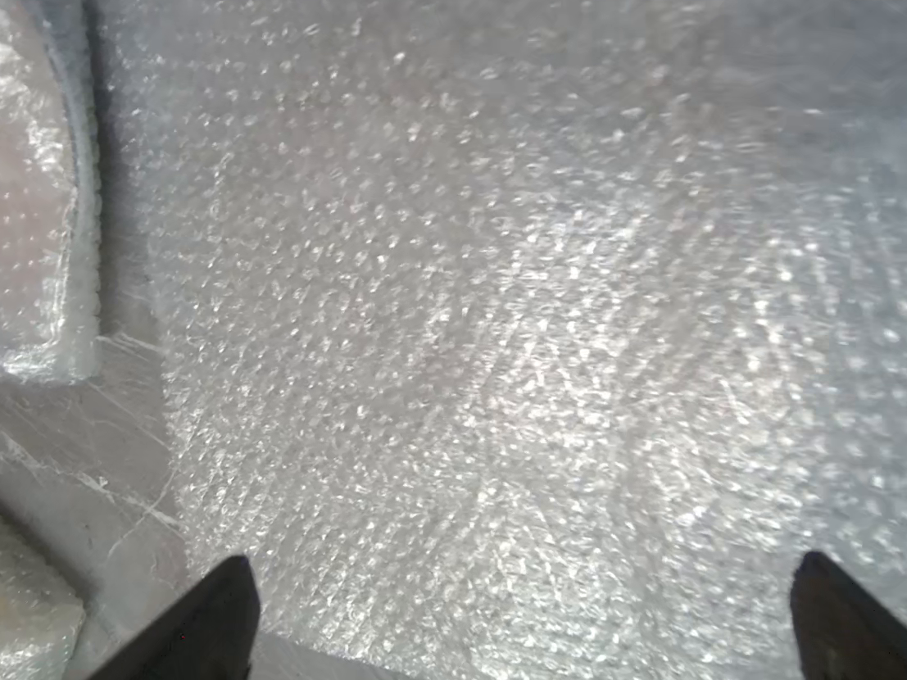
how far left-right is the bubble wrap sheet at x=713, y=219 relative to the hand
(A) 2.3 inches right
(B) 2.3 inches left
(A) 2.3 inches right

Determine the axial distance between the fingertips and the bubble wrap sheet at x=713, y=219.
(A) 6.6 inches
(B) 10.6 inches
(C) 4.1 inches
(C) 4.1 inches

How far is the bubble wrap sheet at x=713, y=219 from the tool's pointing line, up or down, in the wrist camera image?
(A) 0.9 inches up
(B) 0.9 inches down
(A) 0.9 inches up

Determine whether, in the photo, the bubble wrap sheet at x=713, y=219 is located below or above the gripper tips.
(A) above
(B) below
(A) above

